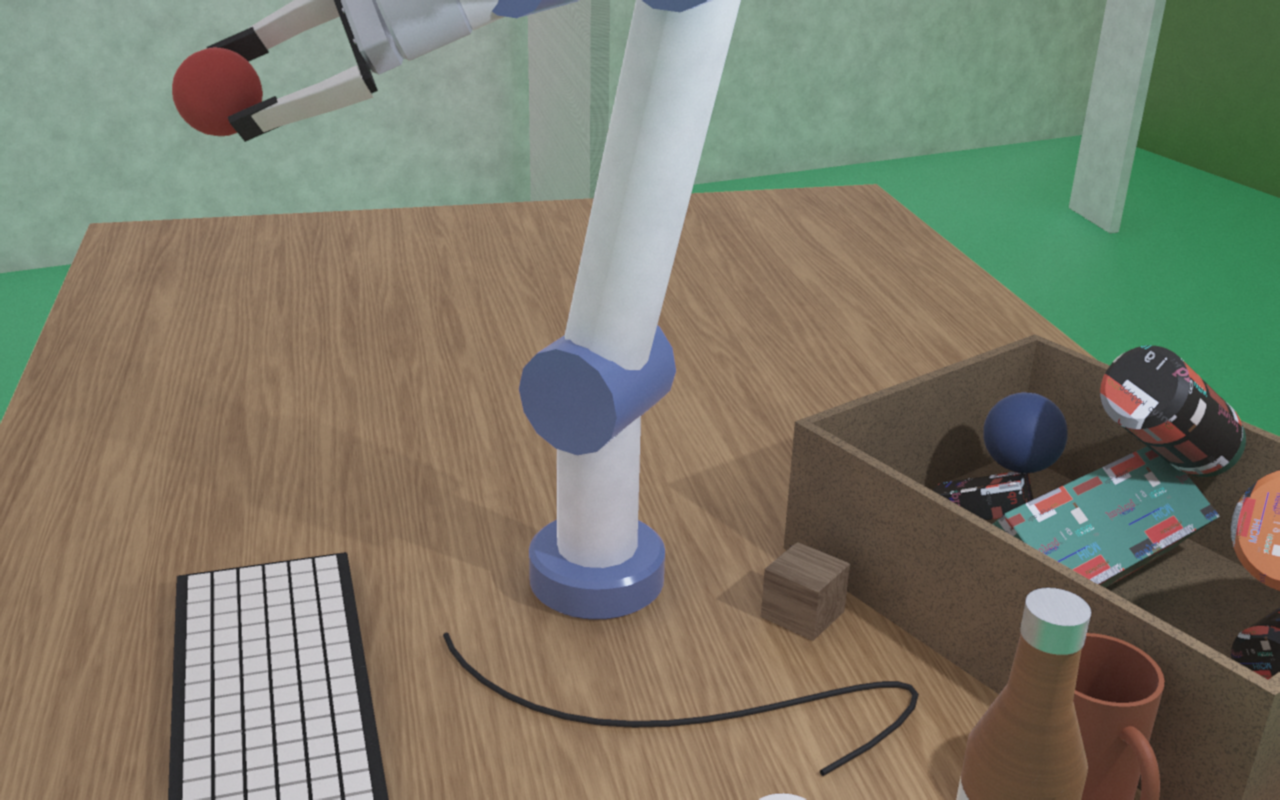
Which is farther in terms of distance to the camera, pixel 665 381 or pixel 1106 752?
pixel 665 381

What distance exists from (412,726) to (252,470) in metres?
0.388

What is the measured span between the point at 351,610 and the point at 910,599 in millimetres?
417

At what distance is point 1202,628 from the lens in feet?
3.211

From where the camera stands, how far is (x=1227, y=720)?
0.761 m

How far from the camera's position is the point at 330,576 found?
0.989 m

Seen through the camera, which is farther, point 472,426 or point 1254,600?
point 472,426

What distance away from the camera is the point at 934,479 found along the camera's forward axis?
45.27 inches

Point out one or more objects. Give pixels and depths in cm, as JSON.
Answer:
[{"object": "ball", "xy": [1025, 433], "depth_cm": 102.6}, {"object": "jar", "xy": [1173, 411], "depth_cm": 90.7}]

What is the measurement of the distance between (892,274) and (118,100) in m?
2.300

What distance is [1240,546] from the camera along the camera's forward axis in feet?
2.818

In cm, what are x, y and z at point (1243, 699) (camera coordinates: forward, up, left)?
(74.9, -17.5, -35.3)

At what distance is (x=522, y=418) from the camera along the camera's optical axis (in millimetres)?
1261

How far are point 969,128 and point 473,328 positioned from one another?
331.9 cm

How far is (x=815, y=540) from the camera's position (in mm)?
1031

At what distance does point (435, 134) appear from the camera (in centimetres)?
355.9

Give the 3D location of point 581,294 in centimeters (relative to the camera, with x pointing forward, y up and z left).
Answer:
(88.1, 7.3, 4.0)

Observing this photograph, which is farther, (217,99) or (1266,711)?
(217,99)
